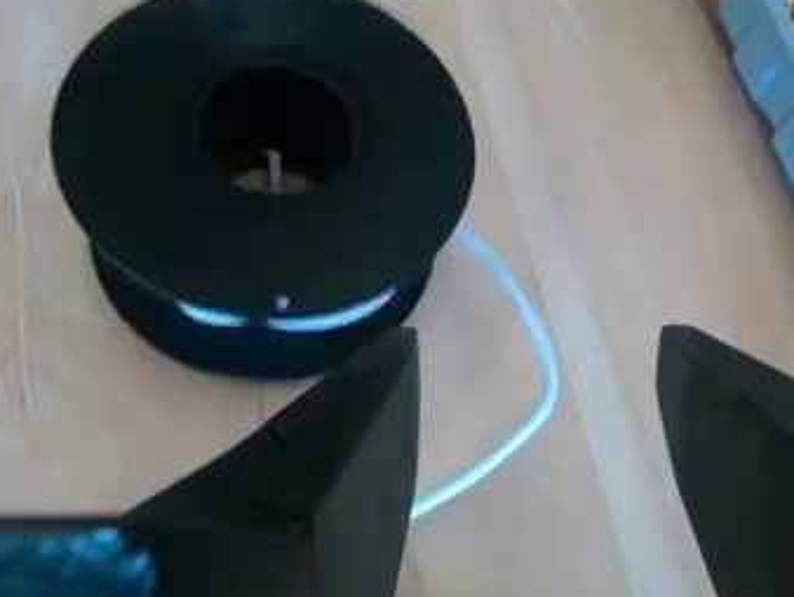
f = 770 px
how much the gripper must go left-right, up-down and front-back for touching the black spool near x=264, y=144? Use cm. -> Expressed in the hand's own frame, the displacement to the black spool near x=264, y=144 is 4.9 centimetres to the left, 2.3 centimetres up and 4.4 centimetres forward.
